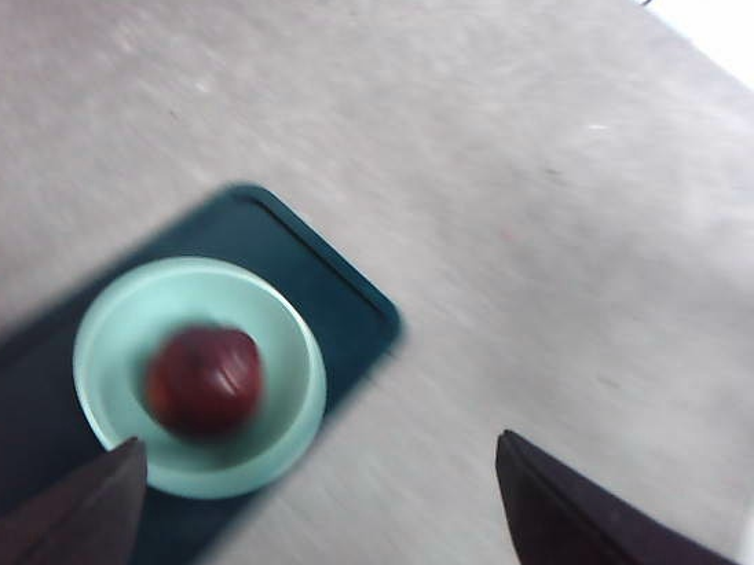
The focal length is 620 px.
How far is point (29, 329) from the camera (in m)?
0.358
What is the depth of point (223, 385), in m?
0.320
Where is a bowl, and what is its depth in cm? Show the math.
Pixel: (288, 316)
Edges: (100, 293), (298, 459)
Size in pixels = √((298 - 100)² + (459 - 293)²) = 258 px
Physical size ≈ 13.8 cm
Distance from the camera = focal length · physical size / size in pixels = 620 · 13.8 / 258 = 33.2 cm
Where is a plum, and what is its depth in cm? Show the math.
Pixel: (205, 378)
Edges: (145, 382), (262, 382)
Size in pixels = 262 - 145 = 117 px
Physical size ≈ 6.2 cm
Distance from the camera = focal length · physical size / size in pixels = 620 · 6.2 / 117 = 32.9 cm
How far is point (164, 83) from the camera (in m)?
0.482
